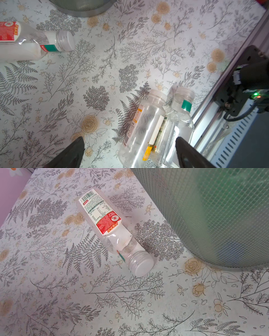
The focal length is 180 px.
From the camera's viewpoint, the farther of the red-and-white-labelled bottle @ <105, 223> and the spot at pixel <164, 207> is the red-and-white-labelled bottle @ <105, 223>.
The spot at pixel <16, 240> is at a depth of 24.3 inches.
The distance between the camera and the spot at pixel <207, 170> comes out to 4.6 inches.
